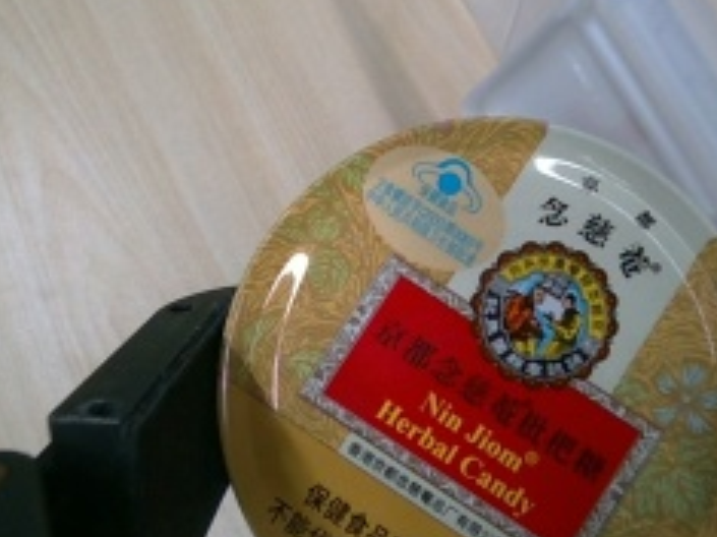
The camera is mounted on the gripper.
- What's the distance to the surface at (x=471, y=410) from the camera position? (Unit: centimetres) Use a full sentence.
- From where the picture was taken, the surface at (x=471, y=410) is about 7.8 cm away.
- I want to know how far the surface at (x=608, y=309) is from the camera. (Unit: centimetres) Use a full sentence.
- The camera is separated from the surface at (x=608, y=309) by 7.7 cm.
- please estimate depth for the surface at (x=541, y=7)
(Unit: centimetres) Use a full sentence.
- The range from the camera to the surface at (x=541, y=7) is 24.4 cm.
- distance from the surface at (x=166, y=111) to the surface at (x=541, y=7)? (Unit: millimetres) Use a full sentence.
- As the crow flies, the surface at (x=166, y=111) to the surface at (x=541, y=7) is 142 mm.
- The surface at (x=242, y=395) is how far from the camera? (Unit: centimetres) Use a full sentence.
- The surface at (x=242, y=395) is at a depth of 8.2 cm.
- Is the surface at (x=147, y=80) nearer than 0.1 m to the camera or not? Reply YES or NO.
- NO
